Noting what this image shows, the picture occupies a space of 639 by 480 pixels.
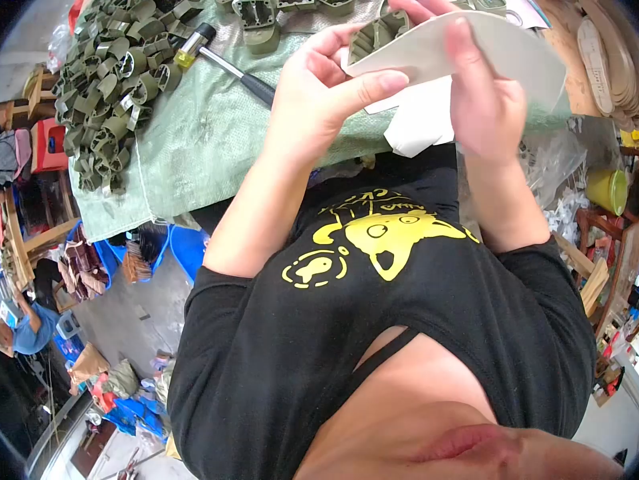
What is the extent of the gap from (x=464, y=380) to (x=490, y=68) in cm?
20.7

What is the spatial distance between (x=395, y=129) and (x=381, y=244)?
0.181m

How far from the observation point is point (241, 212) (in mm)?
248

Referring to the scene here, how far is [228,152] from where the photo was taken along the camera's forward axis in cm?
33.2

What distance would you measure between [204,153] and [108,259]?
1.699 m

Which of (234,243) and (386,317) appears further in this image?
(234,243)

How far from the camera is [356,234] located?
0.258 m

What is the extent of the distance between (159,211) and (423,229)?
0.403m

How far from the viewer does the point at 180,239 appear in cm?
111.0

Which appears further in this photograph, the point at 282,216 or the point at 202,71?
the point at 202,71

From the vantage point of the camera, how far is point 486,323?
0.483 feet

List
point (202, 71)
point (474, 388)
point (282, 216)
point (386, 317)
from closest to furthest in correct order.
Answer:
1. point (474, 388)
2. point (386, 317)
3. point (282, 216)
4. point (202, 71)

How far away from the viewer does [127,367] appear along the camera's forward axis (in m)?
1.851

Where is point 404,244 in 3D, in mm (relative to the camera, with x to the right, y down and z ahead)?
(80, 4, 222)

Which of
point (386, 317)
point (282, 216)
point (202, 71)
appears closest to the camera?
point (386, 317)

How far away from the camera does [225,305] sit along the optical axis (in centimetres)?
23.1

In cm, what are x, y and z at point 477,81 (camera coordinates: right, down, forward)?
(9.0, -9.2, 9.8)

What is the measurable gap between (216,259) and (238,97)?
0.777 feet

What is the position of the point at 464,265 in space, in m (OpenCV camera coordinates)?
(0.127, 0.022, 0.188)

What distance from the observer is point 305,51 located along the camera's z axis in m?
0.139

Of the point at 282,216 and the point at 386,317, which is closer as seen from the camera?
the point at 386,317

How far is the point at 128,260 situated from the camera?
1.113 meters

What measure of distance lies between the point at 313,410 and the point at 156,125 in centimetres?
45.9
